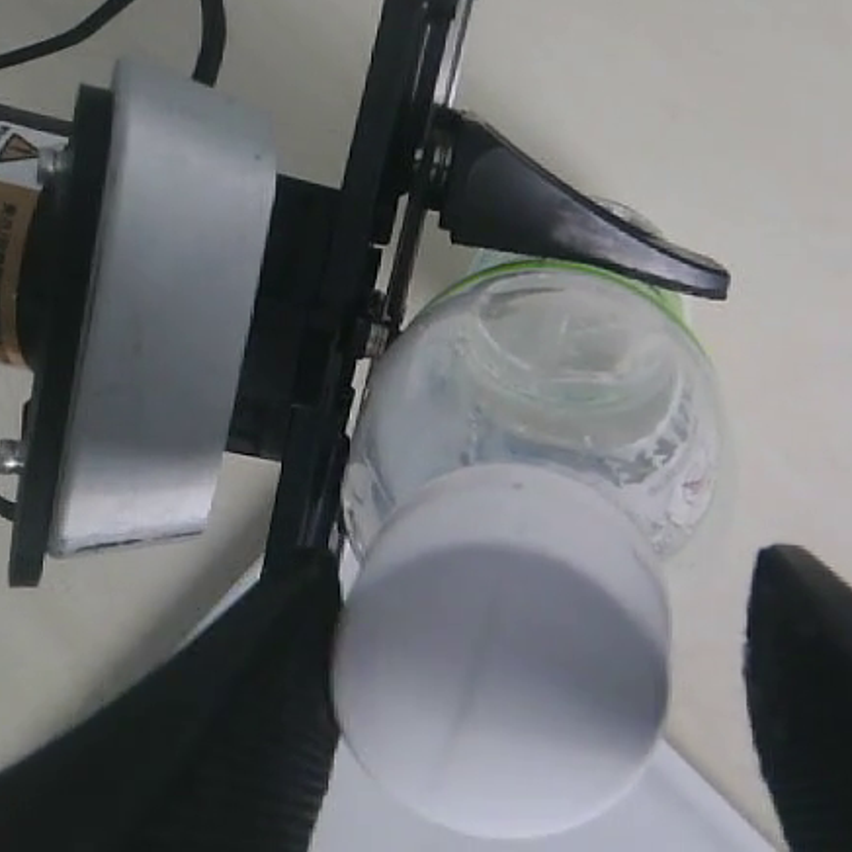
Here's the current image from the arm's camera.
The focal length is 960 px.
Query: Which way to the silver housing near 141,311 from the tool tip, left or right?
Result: left
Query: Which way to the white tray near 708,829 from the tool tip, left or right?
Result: right
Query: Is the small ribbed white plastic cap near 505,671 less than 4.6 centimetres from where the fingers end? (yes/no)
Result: Yes.
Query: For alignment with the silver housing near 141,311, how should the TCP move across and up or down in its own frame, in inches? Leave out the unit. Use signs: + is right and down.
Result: [-2.1, -1.3]
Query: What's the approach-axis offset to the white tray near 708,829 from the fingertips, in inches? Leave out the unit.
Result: 5.0
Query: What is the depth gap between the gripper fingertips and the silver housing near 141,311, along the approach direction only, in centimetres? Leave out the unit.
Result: 2.1
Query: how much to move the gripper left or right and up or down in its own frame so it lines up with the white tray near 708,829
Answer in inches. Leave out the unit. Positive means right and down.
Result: [2.1, 6.7]
